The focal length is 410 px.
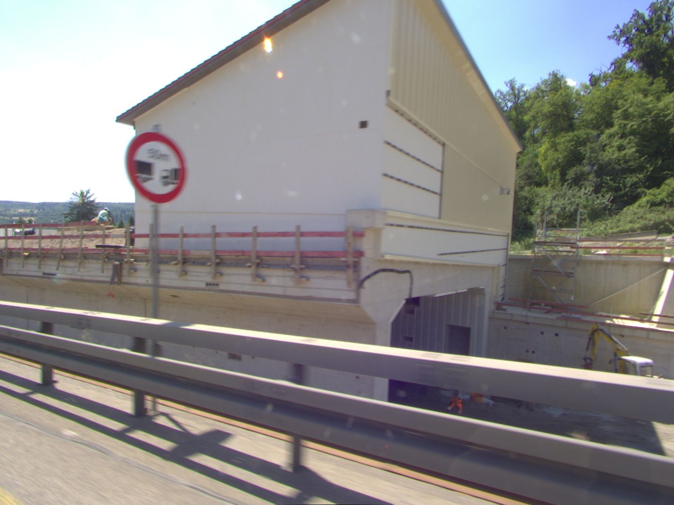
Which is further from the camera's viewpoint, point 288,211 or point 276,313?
point 276,313

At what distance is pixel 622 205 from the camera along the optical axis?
55.4 metres

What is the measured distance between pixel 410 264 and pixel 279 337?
4748mm

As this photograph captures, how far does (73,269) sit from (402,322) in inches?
784

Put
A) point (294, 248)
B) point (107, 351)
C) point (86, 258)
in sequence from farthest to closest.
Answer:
1. point (107, 351)
2. point (86, 258)
3. point (294, 248)

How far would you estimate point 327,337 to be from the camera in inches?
476

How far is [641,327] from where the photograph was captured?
82.3 ft

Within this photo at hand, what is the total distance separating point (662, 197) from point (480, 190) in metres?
43.9

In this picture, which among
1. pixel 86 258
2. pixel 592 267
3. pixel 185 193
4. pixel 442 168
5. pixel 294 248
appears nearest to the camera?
pixel 185 193

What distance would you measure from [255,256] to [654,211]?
183 feet

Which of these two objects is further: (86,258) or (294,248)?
(86,258)

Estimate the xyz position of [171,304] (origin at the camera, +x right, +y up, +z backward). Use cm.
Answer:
(-626, -190, -1550)

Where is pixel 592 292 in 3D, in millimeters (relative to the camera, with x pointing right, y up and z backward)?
(17615, -2689, -28776)

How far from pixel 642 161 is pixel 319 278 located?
6043cm

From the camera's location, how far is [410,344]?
28554 mm

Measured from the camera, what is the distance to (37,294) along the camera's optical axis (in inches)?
824

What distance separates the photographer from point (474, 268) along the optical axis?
72.7 feet

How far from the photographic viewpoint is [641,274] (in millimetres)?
27637

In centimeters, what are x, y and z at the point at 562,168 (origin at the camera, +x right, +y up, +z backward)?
(3653, 1309, -6791)

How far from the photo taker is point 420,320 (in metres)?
28.2

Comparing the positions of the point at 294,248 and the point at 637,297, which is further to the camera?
the point at 637,297

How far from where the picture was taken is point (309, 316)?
12305mm

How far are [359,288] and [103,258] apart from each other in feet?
35.6
